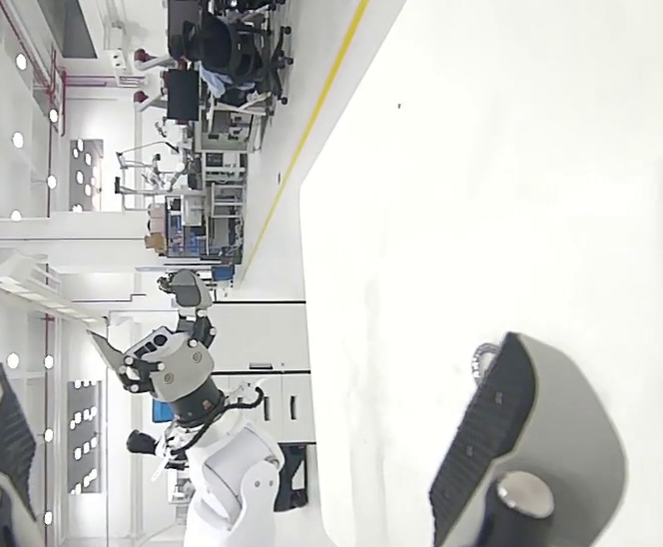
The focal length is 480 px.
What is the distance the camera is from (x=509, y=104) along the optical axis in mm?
362

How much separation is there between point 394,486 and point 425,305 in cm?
21.5

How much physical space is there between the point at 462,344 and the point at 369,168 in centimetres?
27.0

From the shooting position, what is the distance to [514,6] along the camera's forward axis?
1.180 feet

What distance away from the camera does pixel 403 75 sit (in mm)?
514

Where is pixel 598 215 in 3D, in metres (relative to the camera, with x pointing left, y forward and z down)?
(-0.138, 0.288, -0.030)

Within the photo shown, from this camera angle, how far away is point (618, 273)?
0.273 meters

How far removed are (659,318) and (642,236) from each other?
0.133 ft

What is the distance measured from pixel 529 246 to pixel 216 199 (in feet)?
22.052

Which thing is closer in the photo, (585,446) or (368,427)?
(585,446)

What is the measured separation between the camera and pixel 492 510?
9.3cm

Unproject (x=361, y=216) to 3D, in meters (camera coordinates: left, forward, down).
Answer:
(-0.038, 0.623, -0.071)

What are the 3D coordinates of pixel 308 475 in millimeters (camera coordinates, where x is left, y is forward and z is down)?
(130, 3428, 1467)

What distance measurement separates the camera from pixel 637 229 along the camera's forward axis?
26.5cm

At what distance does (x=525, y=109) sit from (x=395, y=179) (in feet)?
0.632

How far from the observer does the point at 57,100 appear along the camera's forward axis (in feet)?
24.678

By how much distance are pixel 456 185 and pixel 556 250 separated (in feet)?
0.405

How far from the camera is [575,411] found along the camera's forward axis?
113 millimetres

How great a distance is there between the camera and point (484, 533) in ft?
0.297
